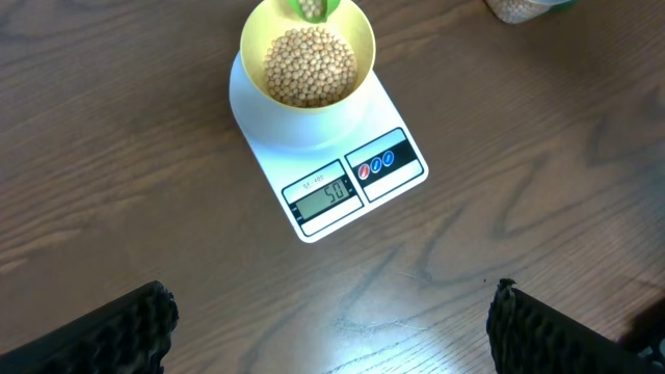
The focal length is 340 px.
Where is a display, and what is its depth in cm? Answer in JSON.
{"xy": [330, 195], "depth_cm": 34.2}
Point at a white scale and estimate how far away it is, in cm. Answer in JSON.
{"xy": [338, 170], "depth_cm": 34.3}
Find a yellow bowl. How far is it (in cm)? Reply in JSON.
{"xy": [273, 19], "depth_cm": 32.0}
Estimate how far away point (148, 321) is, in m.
0.09
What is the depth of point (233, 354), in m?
0.33
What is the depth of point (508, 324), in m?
0.09
